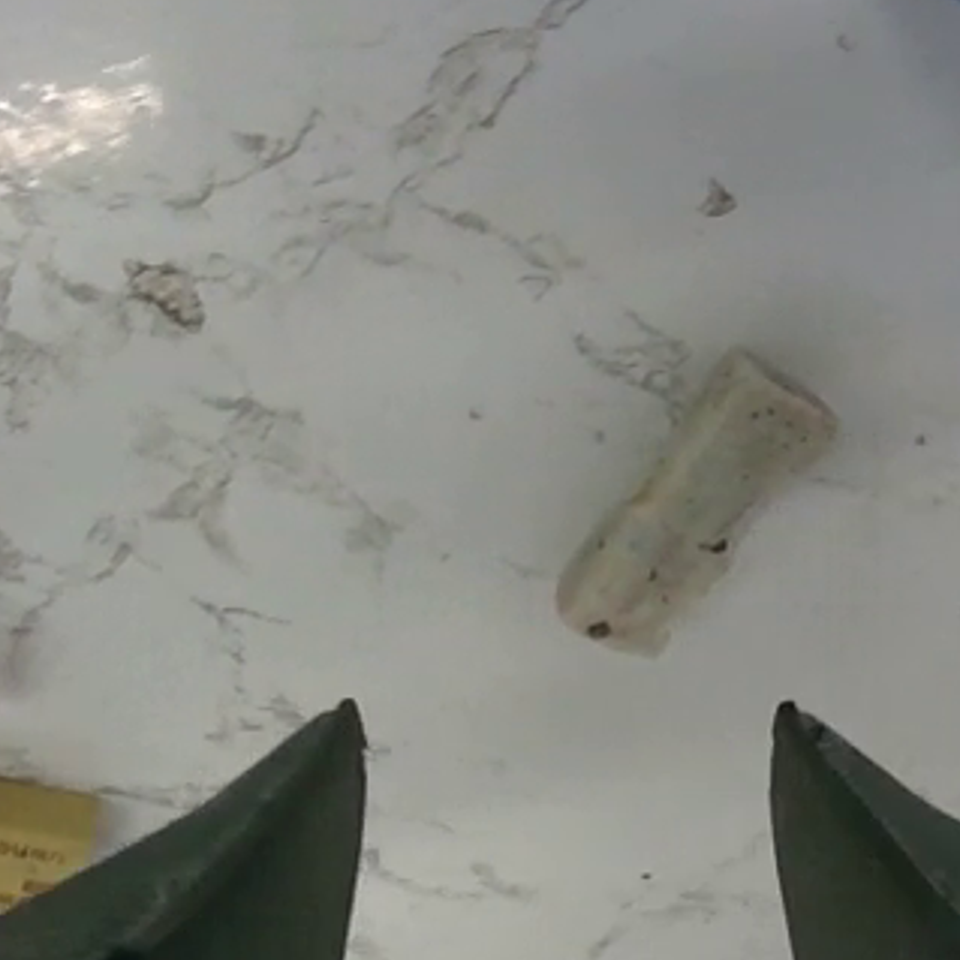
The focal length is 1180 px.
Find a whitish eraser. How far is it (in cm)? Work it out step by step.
Pixel: (753, 428)
Opposite edges: (598, 639), (791, 381)
Apparent size = sqrt((791 - 598)**2 + (639 - 381)**2) = 322 px
True size ~ 5.4 cm
Distance = focal length * true size / apparent size = 1180 * 5.4 / 322 = 19.8 cm
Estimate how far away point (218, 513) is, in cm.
19.0
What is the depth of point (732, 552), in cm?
19.9
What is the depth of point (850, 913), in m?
0.11
